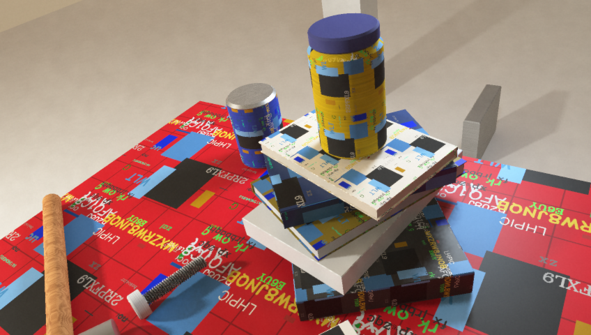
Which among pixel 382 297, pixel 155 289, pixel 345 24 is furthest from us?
pixel 155 289

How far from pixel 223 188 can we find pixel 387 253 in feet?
0.922

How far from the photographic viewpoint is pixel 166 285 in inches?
19.21

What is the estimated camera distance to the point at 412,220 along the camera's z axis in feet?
1.616

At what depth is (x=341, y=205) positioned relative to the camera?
0.448 meters

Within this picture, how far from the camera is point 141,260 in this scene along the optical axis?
55.3 cm

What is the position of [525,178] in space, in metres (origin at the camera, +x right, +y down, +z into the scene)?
(0.294, 0.014, 0.566)

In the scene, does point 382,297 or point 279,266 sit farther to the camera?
point 279,266

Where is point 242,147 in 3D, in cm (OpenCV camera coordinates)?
(-7.9, -2.9, 65.4)

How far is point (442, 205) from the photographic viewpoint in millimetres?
550

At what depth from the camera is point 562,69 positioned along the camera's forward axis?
6.960 feet

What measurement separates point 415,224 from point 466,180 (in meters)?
0.138

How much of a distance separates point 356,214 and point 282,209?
2.99 inches

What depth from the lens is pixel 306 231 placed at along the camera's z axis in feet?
1.450

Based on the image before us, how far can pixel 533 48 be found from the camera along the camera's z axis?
7.683 feet

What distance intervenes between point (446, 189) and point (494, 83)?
1.771 meters

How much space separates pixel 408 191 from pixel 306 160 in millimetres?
112

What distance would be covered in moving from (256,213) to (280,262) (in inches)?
2.60

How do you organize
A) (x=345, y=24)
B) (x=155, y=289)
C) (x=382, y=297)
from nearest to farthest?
(x=345, y=24), (x=382, y=297), (x=155, y=289)

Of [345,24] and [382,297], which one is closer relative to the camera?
[345,24]

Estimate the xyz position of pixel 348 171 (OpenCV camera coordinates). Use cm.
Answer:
(5.3, 0.4, 44.8)

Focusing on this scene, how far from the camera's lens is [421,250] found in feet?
1.498
